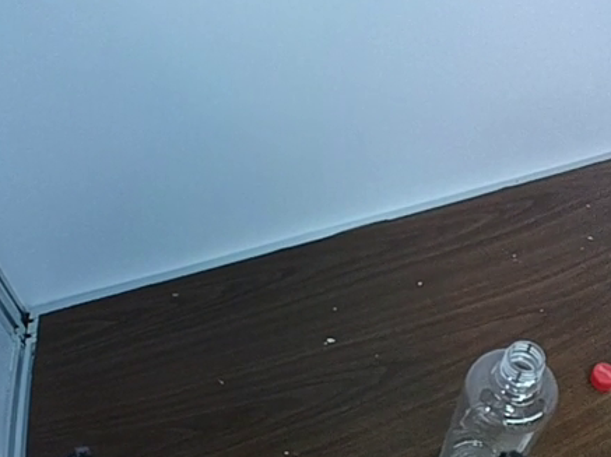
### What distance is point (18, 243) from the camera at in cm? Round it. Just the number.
54

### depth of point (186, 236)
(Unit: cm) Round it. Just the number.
62

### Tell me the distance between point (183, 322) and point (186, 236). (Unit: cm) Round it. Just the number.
12

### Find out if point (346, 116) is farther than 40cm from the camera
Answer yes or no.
yes

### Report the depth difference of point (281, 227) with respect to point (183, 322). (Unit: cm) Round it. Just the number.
11

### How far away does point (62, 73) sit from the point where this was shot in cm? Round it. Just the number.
45

